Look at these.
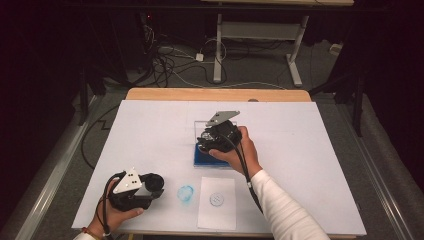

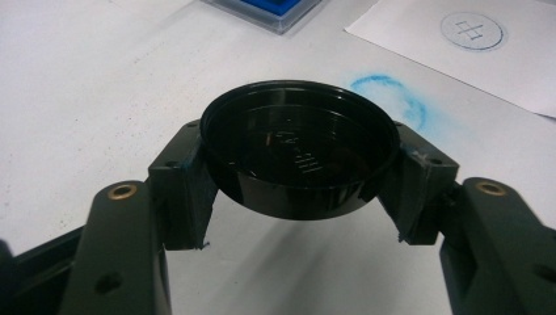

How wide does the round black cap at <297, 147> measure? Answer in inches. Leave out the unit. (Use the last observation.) 2.3
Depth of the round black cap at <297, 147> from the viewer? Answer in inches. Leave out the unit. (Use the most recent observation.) 3.9
